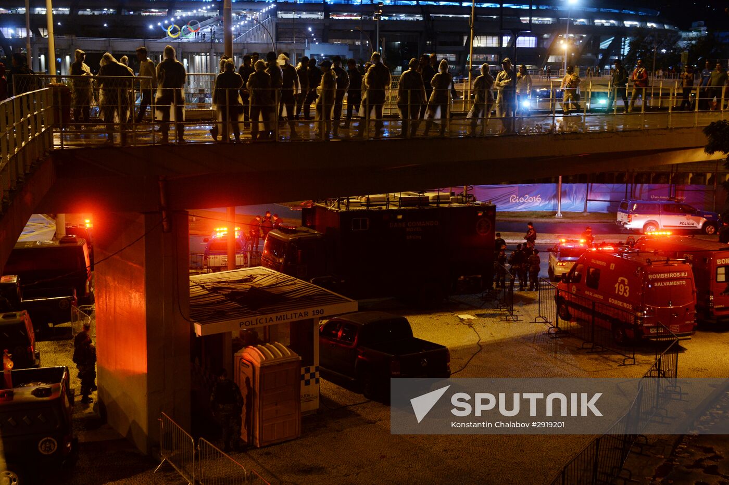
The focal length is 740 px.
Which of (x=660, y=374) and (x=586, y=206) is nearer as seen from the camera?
(x=660, y=374)

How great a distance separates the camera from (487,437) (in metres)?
12.8

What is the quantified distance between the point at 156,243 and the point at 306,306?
297 cm

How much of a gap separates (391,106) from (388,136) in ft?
11.1

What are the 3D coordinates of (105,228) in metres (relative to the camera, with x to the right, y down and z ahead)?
(-4.46, -0.25, 12.72)

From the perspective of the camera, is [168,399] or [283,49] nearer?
[168,399]

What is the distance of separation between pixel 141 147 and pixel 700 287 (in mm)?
15349

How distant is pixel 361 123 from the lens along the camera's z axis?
13883mm

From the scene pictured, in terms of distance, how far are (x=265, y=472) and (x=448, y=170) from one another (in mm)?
7126

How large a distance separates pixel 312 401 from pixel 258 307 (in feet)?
7.01

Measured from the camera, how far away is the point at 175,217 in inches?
474

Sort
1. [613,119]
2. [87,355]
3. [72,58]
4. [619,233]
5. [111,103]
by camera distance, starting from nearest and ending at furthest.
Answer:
[111,103] → [87,355] → [613,119] → [619,233] → [72,58]

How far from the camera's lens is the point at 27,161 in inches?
351

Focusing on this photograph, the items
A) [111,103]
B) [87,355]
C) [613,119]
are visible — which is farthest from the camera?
[613,119]

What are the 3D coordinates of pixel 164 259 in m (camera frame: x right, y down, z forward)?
(-3.24, 0.28, 11.95)

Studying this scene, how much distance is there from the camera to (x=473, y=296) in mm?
23562

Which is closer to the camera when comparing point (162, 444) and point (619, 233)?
point (162, 444)

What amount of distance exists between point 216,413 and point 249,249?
57.9ft

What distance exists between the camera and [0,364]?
14406 mm

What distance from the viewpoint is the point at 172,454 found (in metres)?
11.5

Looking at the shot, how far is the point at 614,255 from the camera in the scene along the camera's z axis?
18.7 meters

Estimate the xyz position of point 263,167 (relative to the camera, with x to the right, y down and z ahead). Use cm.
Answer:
(-170, -126, 1239)

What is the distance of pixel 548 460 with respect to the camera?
39.0 ft
